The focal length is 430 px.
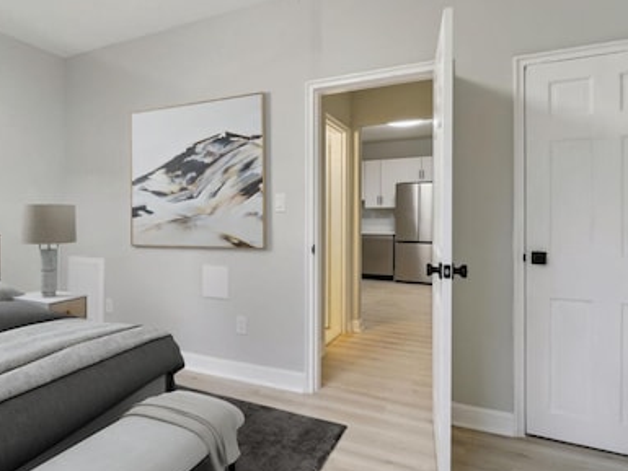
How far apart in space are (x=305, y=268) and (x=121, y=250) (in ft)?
5.58

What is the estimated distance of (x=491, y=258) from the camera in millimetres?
2594

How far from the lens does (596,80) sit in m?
2.36

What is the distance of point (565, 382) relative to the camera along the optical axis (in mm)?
2513

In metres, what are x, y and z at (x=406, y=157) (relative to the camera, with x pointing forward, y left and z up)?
(7.81, -1.56, 1.41)

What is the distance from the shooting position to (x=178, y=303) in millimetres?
3368

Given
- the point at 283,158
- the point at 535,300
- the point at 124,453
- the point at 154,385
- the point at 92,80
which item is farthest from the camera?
the point at 92,80

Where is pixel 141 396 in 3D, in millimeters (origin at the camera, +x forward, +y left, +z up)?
(1972, 821, -751)

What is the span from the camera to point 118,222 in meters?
3.54

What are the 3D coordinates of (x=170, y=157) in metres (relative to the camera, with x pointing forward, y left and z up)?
(3.27, 1.17, 0.63)

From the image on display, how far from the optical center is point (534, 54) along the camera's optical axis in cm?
244

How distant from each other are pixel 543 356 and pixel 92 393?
2.25m

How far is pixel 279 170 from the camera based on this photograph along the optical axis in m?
3.01

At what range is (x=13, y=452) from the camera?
1.29 meters

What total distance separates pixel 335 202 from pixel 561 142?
7.25 ft

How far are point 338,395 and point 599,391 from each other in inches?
54.8

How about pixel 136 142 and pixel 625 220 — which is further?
pixel 136 142

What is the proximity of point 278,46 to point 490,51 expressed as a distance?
1.33 meters

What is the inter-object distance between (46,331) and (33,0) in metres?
2.33

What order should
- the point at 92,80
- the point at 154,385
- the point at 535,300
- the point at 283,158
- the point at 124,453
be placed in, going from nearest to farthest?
the point at 124,453, the point at 154,385, the point at 535,300, the point at 283,158, the point at 92,80

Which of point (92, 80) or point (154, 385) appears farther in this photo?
point (92, 80)

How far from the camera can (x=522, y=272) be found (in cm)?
254

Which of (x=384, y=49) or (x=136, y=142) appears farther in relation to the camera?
(x=136, y=142)
